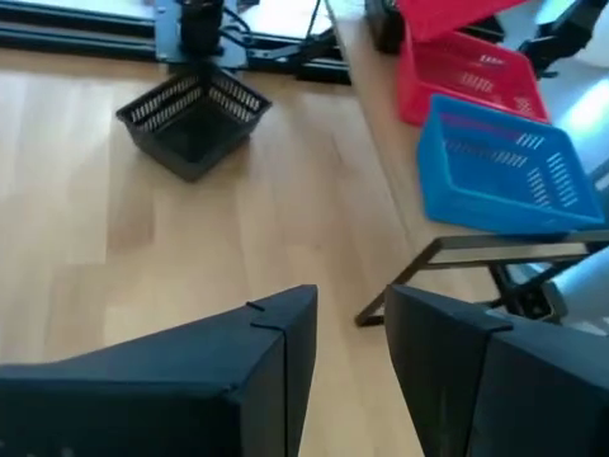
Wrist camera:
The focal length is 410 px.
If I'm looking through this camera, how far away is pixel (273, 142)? approx. 23.2 inches
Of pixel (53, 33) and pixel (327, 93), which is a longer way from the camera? pixel (327, 93)
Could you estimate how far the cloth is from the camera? cloth not visible
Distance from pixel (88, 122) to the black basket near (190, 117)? approx. 4.9 inches
